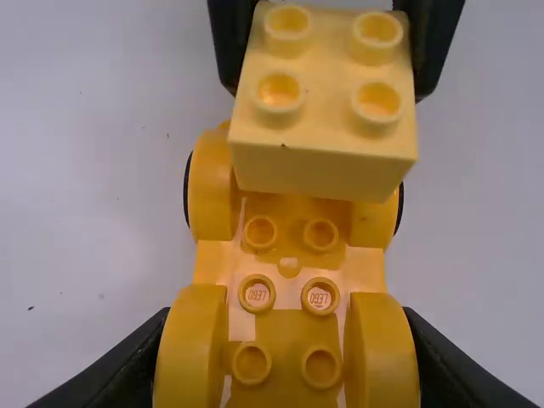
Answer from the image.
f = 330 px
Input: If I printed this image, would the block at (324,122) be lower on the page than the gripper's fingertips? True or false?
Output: False.
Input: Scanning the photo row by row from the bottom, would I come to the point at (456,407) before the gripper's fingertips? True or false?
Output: True.
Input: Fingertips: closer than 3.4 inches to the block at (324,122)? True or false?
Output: True.
